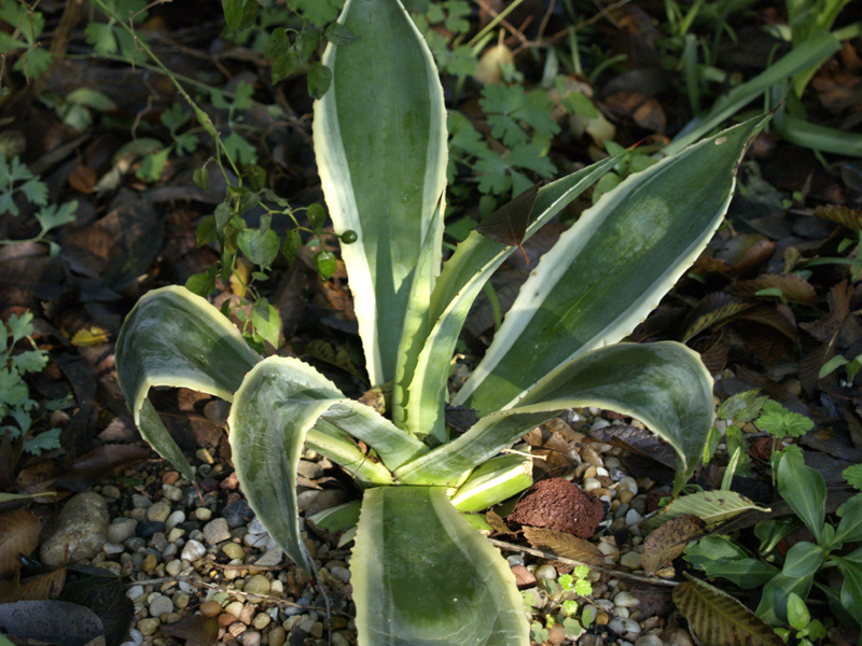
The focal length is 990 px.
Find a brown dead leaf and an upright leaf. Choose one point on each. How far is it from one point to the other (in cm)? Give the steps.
Brown dead leaf: at (780, 282), depth: about 101.8 cm
Upright leaf: at (611, 268), depth: about 87.1 cm
Offset in the image plane: about 20.0 cm
Depth offset = 101.8 - 87.1 = 14.7 cm
Total distance = sqrt(offset in the image plane^2 + depth offset^2) = sqrt(20.0^2 + 14.7^2) = 24.8 cm
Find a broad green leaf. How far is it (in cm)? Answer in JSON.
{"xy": [598, 384], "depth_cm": 72.7}
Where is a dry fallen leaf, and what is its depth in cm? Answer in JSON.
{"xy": [565, 545], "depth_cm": 84.1}
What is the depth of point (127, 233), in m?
1.19
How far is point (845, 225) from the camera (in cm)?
107.4
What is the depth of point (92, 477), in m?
0.93
